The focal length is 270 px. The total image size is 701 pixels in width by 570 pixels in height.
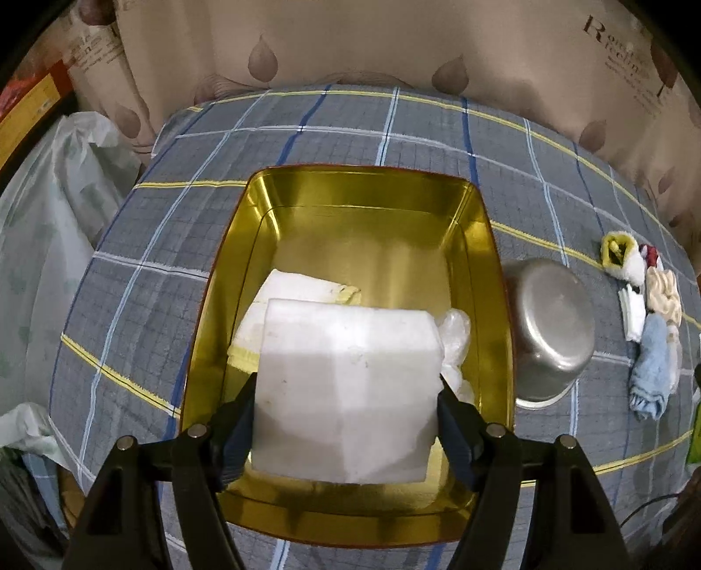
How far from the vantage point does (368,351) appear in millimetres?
102

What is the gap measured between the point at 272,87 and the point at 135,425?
500 millimetres

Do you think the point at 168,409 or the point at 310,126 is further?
the point at 310,126

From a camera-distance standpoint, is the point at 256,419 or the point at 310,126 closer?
the point at 256,419

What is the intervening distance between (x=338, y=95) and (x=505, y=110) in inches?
10.27

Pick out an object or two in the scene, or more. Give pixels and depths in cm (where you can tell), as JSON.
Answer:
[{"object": "white foam block", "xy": [346, 386], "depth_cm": 9.7}, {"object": "plastic bag", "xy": [53, 219]}, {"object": "upturned steel bowl", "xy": [552, 329], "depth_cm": 13.8}, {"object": "folded white cloth", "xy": [302, 290], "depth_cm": 16.5}, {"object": "open gold tin", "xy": [351, 193], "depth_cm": 20.6}]

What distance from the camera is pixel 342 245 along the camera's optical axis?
0.21 metres

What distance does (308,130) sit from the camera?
0.900ft

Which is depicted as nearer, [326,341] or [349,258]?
[326,341]

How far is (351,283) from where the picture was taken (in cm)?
19.5

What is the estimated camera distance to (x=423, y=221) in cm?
21.5

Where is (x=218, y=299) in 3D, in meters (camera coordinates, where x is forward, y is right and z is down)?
(0.155, -0.080, -0.002)

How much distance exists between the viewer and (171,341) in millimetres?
179

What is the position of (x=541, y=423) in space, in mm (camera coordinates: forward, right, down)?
(149, 149, 92)

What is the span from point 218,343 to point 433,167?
0.26 metres

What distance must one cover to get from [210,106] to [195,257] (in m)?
0.35

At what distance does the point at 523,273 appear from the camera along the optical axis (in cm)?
15.7

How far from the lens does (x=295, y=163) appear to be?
0.823 ft
